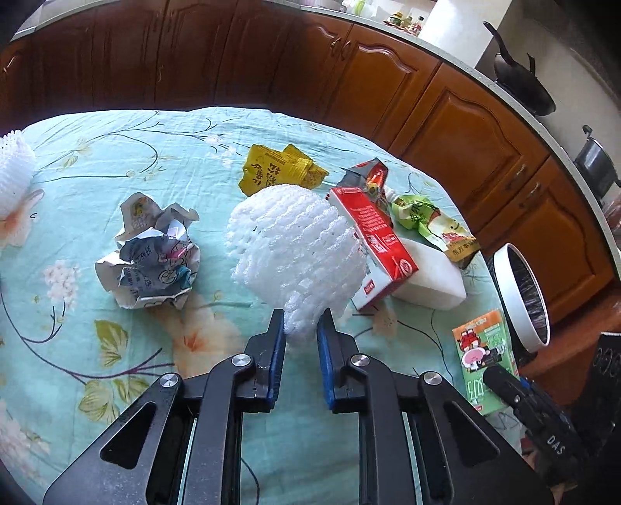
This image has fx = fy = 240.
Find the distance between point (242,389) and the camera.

about 7.0 cm

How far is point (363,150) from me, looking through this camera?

about 34.8 cm

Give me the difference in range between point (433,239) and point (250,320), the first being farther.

about 8.3 cm

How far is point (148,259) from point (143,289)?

about 1.7 cm

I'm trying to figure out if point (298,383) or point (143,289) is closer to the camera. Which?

point (143,289)

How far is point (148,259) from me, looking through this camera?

about 11.0 cm

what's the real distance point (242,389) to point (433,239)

about 23.6 cm

